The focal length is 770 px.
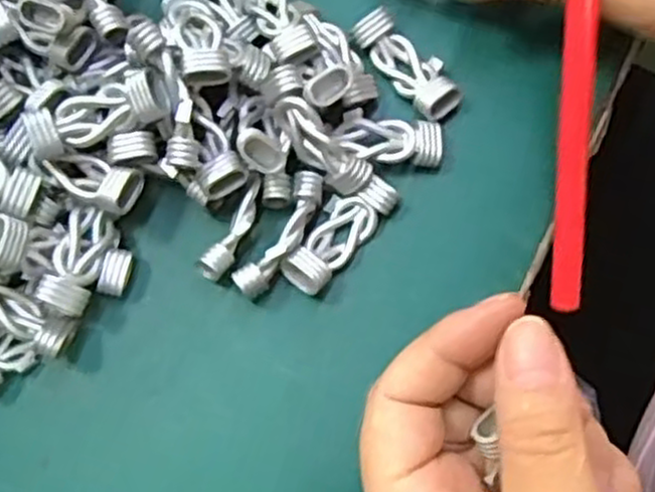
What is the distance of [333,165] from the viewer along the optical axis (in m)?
0.249

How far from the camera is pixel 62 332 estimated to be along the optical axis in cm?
24.2

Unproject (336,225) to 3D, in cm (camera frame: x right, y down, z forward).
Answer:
(0.3, -0.7, 25.8)

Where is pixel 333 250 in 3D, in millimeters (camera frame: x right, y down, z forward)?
(2, 1, 254)

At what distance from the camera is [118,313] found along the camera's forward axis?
25.7cm

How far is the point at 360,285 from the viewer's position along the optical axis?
0.838ft

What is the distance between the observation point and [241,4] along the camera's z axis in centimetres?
27.4

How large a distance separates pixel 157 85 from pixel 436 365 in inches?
4.66

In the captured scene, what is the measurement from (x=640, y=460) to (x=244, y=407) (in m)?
0.195

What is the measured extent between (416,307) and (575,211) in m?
0.060

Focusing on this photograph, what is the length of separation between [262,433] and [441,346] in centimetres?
7.5

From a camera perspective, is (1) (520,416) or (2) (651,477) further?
(2) (651,477)

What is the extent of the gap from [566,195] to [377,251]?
64mm

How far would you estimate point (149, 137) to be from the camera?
0.809ft

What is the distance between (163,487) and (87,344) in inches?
2.05

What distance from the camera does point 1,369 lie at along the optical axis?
24.7cm

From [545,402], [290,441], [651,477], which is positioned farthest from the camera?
[651,477]

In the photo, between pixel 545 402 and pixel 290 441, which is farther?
pixel 290 441

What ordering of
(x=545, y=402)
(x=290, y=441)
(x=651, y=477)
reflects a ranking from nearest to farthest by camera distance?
(x=545, y=402) → (x=290, y=441) → (x=651, y=477)

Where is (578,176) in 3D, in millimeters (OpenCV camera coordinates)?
(81, -23, 250)

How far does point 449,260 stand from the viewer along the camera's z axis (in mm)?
256

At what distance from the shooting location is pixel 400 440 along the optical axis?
19.5 cm
